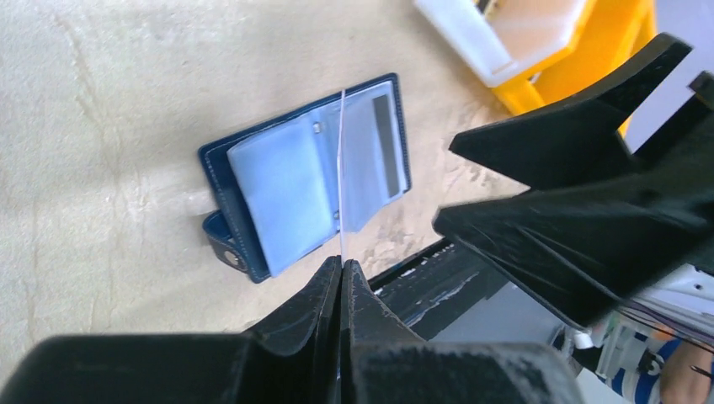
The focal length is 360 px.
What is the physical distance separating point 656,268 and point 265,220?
198mm

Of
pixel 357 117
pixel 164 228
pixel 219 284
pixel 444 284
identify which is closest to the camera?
pixel 164 228

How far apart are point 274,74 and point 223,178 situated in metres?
0.07

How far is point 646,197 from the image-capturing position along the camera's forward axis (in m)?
0.13

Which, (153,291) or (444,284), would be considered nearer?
(153,291)

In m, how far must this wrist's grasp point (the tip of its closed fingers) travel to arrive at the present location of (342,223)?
0.14

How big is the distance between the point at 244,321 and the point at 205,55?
6.97 inches

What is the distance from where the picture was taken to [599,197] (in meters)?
0.14

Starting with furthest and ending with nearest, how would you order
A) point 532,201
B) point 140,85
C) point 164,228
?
point 164,228
point 140,85
point 532,201

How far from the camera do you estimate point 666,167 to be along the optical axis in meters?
0.13

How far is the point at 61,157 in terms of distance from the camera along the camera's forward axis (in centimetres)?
16.6

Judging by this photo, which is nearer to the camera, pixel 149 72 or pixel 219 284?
pixel 149 72

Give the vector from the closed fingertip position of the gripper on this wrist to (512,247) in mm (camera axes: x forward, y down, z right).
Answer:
(11, -6, 74)

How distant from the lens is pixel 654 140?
18.5 cm

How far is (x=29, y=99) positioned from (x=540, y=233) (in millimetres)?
225

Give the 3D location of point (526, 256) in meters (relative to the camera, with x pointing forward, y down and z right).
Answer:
(0.159, 0.022, 0.072)

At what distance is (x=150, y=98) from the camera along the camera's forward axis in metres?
0.18

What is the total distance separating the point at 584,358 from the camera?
1298mm

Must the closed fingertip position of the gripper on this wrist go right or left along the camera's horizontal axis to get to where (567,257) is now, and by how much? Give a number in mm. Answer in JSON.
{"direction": "right", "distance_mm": 94}

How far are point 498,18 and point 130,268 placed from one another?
1.153 ft

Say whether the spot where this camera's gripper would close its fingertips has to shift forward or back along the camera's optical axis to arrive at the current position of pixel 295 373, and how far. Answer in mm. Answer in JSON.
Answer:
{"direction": "back", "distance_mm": 101}

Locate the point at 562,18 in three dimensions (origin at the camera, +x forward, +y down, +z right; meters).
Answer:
(0.286, -0.149, 0.159)

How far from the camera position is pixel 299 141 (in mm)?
237

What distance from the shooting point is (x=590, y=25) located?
390mm

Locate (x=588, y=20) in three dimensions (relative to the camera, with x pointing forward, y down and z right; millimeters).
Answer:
(392, -203, 248)

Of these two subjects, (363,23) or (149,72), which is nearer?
(149,72)

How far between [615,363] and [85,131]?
1590mm
